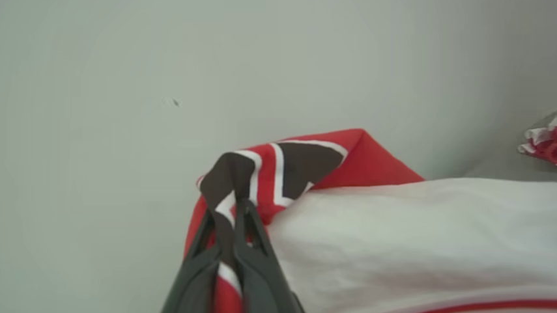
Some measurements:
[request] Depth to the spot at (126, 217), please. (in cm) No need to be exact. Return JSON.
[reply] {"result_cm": 35}
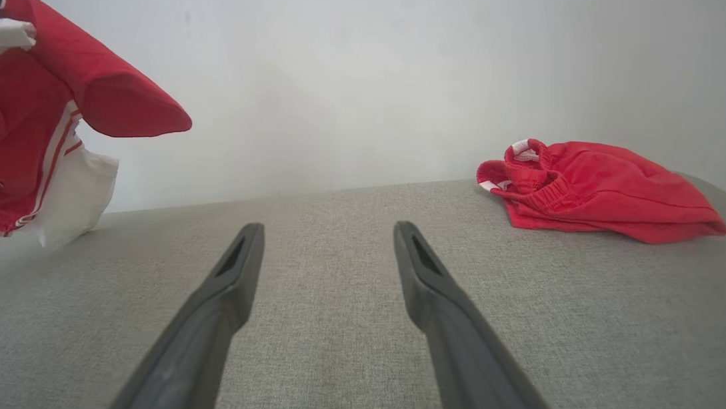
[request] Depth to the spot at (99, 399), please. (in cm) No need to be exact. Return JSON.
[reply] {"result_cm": 19}
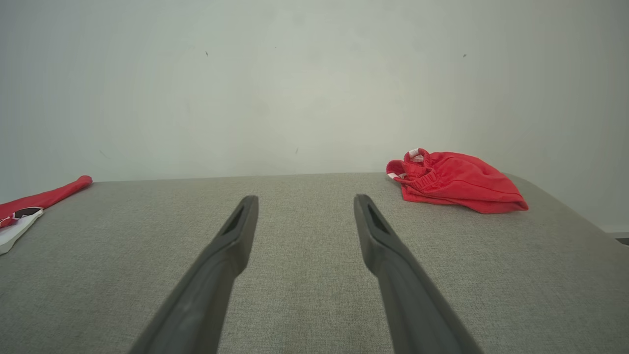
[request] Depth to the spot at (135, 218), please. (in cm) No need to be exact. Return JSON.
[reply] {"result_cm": 34}
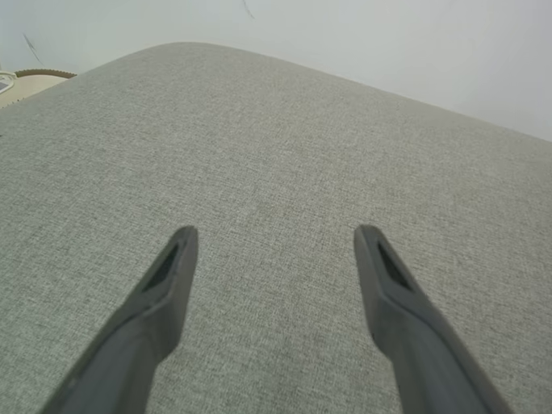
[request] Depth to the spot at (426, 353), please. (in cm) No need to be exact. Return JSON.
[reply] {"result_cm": 7}
